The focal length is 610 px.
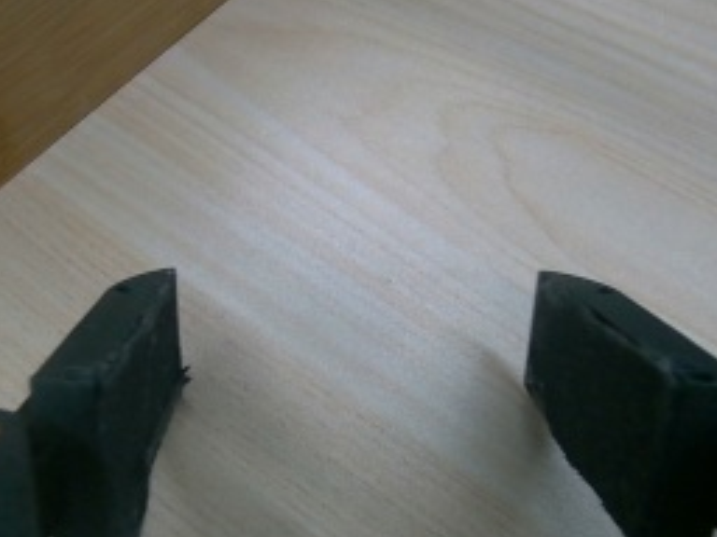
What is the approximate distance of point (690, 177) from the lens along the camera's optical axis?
13.9 cm

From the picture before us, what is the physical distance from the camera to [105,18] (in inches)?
4.68

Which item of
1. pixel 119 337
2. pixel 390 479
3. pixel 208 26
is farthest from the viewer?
pixel 208 26

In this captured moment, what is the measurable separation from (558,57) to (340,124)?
0.058 meters

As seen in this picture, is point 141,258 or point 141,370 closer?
point 141,370

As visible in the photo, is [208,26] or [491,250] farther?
[208,26]

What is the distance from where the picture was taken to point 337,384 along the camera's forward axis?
0.108 meters

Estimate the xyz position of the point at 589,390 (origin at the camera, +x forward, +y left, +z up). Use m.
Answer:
(0.080, -0.029, -0.015)

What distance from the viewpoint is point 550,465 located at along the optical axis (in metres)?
0.106

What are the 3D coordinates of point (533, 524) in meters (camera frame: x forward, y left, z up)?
(0.101, -0.028, -0.041)

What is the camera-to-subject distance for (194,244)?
118 millimetres

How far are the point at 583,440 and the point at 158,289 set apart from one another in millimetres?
60

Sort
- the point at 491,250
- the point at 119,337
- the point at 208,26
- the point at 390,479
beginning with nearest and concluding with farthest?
the point at 119,337 < the point at 390,479 < the point at 491,250 < the point at 208,26

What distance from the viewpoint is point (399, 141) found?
0.444ft

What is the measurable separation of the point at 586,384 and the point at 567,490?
33 millimetres

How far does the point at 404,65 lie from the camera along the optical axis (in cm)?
14.7

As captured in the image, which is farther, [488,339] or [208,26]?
[208,26]

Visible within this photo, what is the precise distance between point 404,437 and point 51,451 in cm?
6.0

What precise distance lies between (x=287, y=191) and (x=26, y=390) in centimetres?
6.2

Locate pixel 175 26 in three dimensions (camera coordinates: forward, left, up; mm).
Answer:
(139, 43, 57)

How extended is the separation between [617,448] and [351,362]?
0.048m

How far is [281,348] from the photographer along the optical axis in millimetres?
110

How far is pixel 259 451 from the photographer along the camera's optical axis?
101 millimetres
